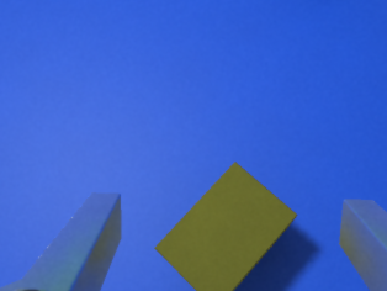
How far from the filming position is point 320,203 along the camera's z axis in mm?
291

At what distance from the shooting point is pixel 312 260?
280 millimetres

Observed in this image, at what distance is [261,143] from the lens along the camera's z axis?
1.013 feet

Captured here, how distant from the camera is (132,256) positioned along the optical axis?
0.950ft

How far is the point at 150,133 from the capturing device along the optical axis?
319 millimetres

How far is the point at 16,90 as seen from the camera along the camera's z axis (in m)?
0.341

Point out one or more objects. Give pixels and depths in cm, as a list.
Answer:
- block (226,234): 23.9 cm
